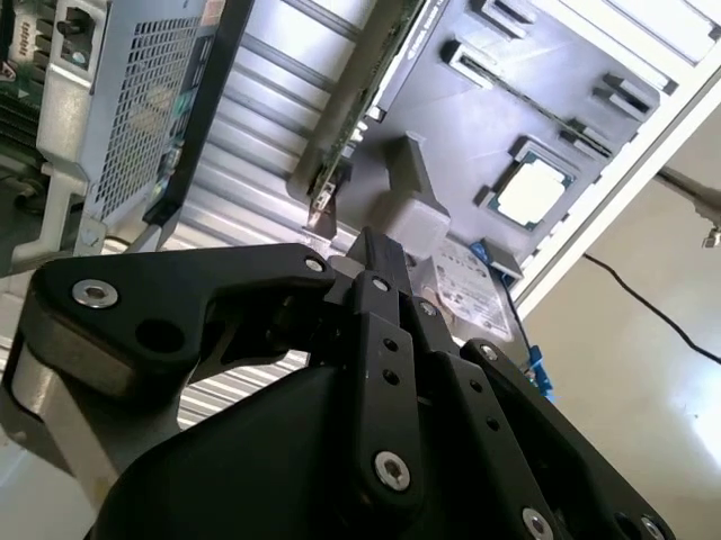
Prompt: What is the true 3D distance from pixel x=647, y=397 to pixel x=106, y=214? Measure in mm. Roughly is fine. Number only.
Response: 2035

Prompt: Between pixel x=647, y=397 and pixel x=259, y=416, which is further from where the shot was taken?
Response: pixel x=647, y=397

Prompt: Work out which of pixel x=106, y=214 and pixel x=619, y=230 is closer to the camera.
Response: pixel x=106, y=214

